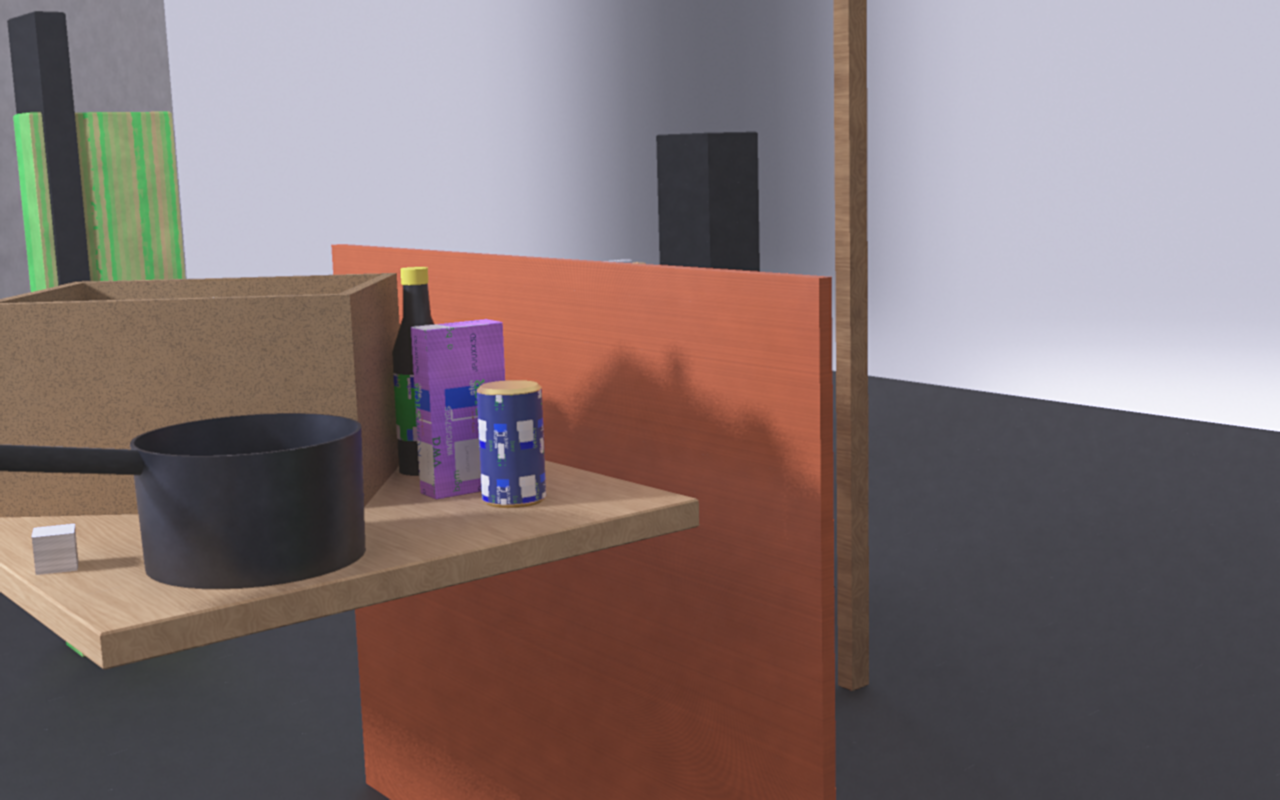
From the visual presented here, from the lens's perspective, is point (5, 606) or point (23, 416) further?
point (5, 606)

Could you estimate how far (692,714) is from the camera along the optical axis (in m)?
1.823

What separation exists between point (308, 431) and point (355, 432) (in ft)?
0.402

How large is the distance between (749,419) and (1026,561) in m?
2.354

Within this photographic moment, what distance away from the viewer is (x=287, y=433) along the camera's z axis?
140.2 centimetres

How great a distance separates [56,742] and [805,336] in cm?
193.2

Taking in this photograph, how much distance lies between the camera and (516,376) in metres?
2.036

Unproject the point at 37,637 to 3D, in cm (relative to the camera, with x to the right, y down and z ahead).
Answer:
(-142.0, 56.0, 343.9)

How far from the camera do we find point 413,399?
1.626m

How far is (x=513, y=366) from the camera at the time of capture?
6.690 feet

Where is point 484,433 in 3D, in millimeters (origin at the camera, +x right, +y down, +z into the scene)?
(-157, 34, 1474)

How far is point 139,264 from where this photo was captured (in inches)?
128.50

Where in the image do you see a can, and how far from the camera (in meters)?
(511, 443), 1.464 meters

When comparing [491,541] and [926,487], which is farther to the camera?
[926,487]

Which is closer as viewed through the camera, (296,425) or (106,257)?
(296,425)

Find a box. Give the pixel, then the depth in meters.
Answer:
[452, 401], 1.521 meters

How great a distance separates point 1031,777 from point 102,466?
1.826 m

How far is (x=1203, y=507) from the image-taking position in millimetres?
4308

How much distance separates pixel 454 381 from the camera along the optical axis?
1520 mm
